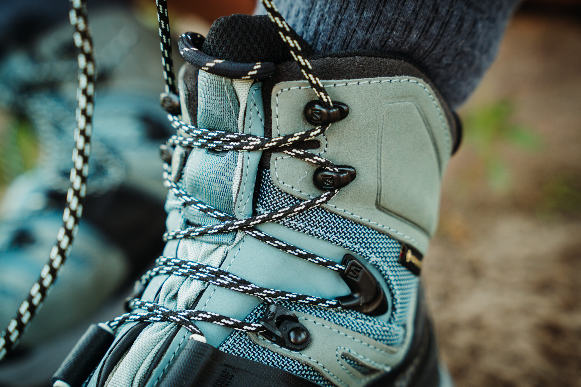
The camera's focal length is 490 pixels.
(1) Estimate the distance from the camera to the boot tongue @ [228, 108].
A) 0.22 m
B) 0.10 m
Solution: A
